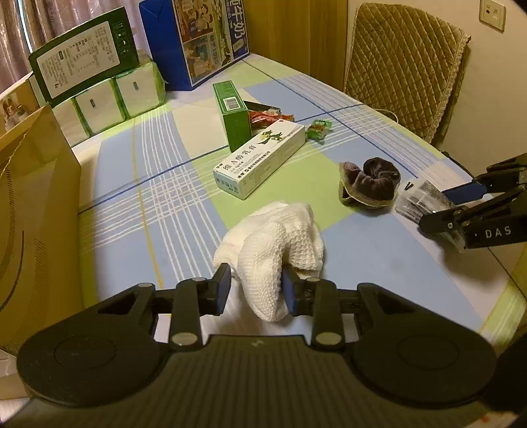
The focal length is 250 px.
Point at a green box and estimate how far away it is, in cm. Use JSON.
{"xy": [233, 109], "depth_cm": 27.2}
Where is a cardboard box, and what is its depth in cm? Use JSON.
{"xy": [247, 167], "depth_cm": 24.6}
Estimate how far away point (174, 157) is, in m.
0.315
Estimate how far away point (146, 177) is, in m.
0.293
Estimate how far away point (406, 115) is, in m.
0.654
